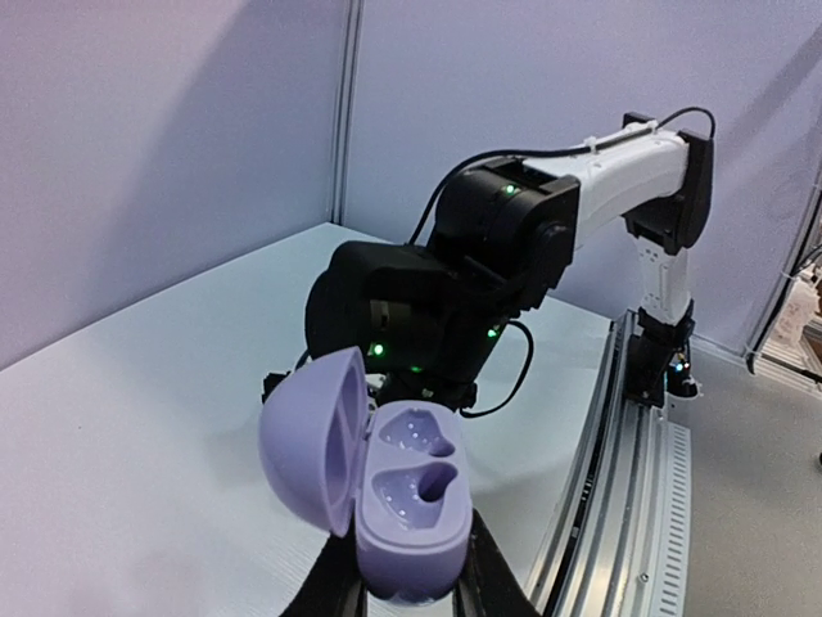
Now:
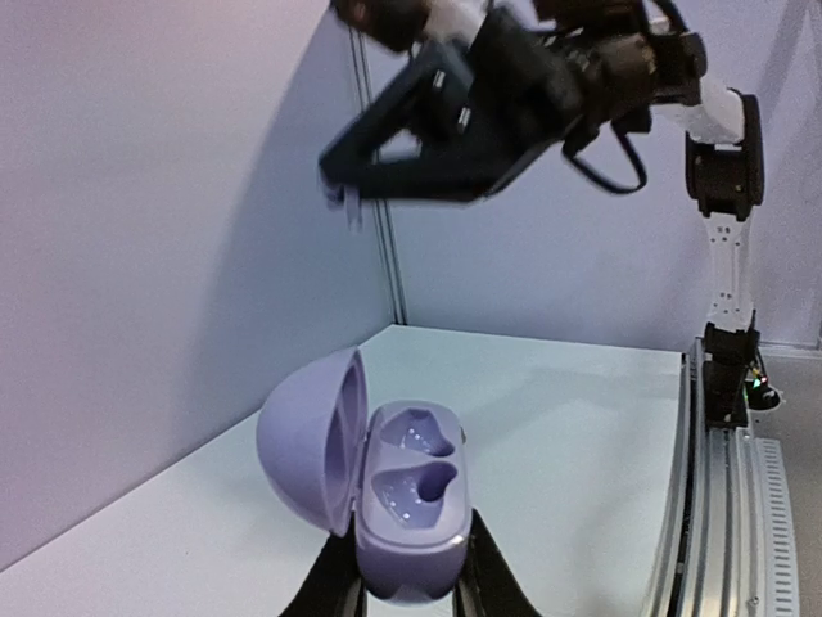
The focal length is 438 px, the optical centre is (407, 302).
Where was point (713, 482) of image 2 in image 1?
[621, 453]
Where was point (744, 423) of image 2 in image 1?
[660, 404]
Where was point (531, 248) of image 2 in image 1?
hidden
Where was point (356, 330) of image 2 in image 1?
[289, 222]
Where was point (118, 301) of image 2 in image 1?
[51, 146]
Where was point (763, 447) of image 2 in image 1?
[674, 432]
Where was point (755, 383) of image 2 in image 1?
[678, 368]
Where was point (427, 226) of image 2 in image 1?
[386, 132]
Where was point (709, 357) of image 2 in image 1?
[639, 332]
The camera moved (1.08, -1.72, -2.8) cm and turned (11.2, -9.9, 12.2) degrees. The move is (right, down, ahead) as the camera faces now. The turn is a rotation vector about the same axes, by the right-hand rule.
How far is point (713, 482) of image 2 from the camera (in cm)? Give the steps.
In image 1: (621, 453)
Lens distortion: too large to triangulate
Depth ~ 42.1 cm
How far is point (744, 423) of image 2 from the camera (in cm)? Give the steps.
In image 1: (660, 404)
Lens distortion: too large to triangulate
Depth ~ 49.1 cm
